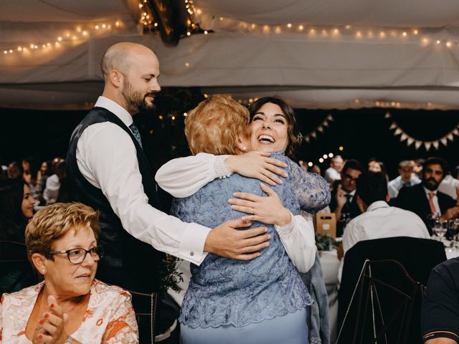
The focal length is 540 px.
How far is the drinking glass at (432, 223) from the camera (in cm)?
384.8
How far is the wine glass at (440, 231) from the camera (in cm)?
375.2
